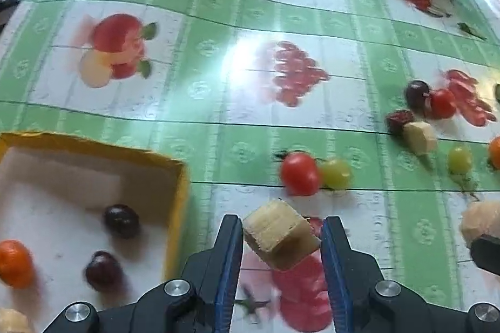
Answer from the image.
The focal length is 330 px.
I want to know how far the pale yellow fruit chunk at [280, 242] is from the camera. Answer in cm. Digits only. 11.3
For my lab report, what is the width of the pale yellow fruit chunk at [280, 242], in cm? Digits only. 2.2
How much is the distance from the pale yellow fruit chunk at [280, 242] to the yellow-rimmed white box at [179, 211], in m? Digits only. 0.109
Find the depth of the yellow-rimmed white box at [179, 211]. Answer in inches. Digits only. 8.0
